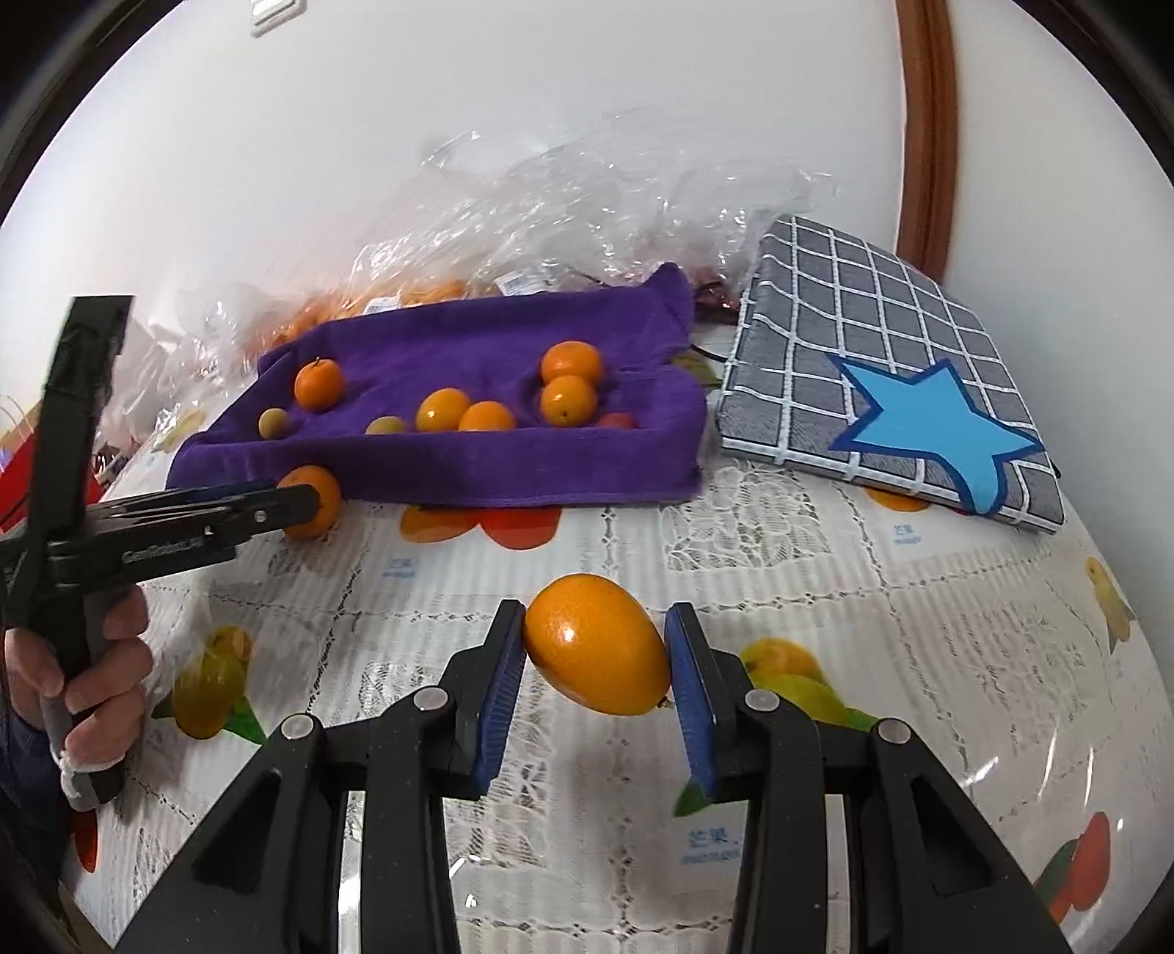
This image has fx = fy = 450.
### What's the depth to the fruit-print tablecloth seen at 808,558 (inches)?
7 in

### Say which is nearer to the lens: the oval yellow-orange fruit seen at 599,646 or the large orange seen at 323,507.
the oval yellow-orange fruit

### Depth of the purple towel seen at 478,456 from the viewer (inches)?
8 in

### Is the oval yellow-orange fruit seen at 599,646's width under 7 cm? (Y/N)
Y

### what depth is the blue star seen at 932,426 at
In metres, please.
0.22 m

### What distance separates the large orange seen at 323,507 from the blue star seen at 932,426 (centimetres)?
35 cm

